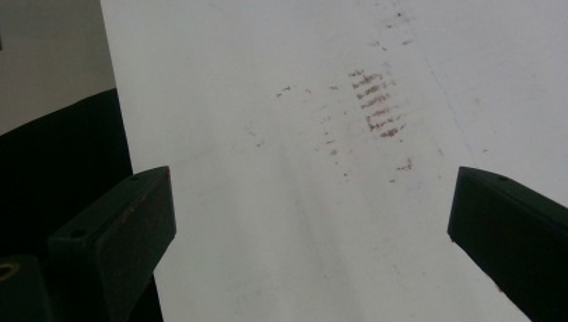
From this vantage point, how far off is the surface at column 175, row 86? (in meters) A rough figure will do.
Its depth is about 0.30 meters.
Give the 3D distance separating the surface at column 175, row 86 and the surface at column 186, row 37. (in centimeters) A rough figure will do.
approx 6 centimeters
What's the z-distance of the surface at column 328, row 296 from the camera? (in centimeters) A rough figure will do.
Roughly 26 centimeters.
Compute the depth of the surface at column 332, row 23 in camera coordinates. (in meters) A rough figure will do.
0.31 meters from the camera.
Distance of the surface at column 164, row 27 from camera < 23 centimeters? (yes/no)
No
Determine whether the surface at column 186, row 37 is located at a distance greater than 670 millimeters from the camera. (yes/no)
No
